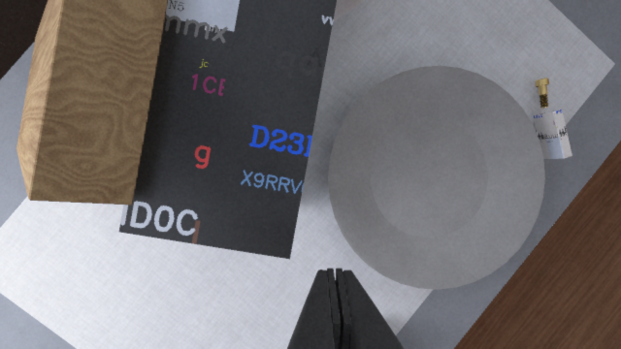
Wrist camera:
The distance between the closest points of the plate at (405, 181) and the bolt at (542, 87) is 3.7 cm.
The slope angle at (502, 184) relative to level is 20 degrees.
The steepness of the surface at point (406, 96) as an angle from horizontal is 26 degrees.
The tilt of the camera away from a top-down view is 4 degrees.
